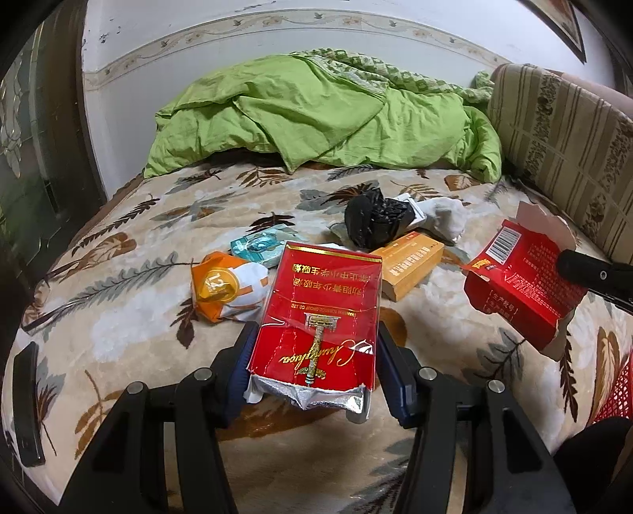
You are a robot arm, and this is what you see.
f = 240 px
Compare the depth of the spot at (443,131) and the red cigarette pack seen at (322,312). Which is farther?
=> The spot at (443,131).
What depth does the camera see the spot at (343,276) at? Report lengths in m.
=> Around 0.120 m.
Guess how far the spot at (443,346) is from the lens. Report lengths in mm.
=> Around 173 mm.
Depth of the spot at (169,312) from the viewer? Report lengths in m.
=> Around 0.203 m.
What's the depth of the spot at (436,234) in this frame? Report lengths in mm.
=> Around 310 mm.
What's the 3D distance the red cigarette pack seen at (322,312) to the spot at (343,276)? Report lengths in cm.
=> Around 2.2 cm.
